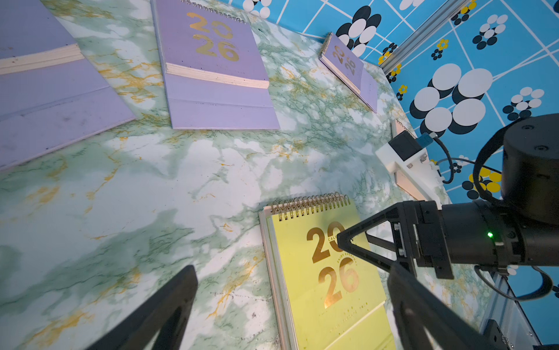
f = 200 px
Input: Which is more close to camera, the point at x=290, y=14 or the point at x=72, y=176? Return JSON.
Output: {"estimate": "point at x=72, y=176"}
Input: What distance is the point at x=498, y=245 from the camera at? Report lengths in cm. Return JSON.
Output: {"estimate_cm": 17.5}
Input: Distance of the point at x=72, y=176 relative to the point at x=443, y=173? Report lengths in cm. Return JSON.
Output: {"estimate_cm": 88.3}
